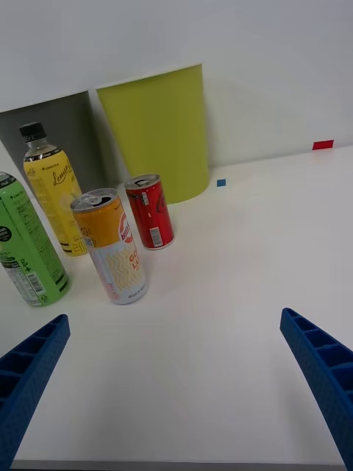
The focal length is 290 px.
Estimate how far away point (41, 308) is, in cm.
38.0
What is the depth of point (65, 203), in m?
0.430
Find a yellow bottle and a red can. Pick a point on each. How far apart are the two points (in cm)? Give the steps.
Yellow bottle: pixel (53, 194), depth ≈ 41.8 cm
Red can: pixel (151, 213), depth ≈ 41.0 cm
Difference across the image ≈ 14.6 cm
Depth difference = 41.8 - 41.0 = 0.8 cm
Total distance = √(difference across the image² + depth difference²) = √(14.6² + 0.8²) = 14.6 cm
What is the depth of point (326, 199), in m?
0.469
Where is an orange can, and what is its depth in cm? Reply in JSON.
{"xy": [115, 245], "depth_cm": 31.1}
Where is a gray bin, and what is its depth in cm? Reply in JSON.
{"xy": [54, 130], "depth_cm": 51.4}
